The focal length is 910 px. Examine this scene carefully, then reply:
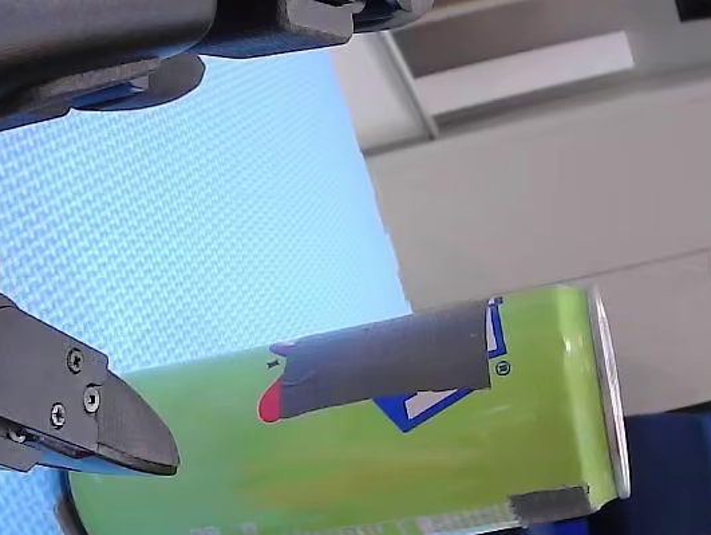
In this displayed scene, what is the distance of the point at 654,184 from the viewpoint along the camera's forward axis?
7.485 ft

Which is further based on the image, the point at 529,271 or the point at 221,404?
the point at 529,271

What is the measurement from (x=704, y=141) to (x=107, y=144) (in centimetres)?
222.2

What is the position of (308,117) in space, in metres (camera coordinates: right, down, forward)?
(-0.027, -0.088, 0.528)

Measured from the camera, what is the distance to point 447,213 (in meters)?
2.395

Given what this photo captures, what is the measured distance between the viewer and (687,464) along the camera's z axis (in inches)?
83.87

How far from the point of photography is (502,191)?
2.354 metres

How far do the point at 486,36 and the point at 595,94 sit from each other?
340 millimetres

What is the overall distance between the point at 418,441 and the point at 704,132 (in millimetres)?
2275

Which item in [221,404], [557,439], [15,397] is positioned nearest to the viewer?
[15,397]

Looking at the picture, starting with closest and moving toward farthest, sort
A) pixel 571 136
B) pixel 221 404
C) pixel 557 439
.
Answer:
pixel 557 439, pixel 221 404, pixel 571 136

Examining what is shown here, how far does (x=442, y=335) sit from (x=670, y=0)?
2389mm

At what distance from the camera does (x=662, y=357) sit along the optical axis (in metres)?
2.407

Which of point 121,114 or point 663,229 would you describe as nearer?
point 121,114

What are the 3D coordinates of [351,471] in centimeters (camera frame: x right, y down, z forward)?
(-0.1, 4.5, 19.7)

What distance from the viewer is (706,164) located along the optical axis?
88.45 inches

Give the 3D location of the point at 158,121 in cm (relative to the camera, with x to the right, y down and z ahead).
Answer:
(-7.2, -5.5, 32.8)

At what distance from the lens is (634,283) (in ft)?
7.732

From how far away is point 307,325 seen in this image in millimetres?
436

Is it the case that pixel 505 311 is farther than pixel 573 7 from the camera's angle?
No

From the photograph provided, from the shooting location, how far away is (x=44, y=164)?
247 mm

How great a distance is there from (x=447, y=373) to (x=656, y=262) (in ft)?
7.493

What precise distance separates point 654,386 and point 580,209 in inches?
22.12
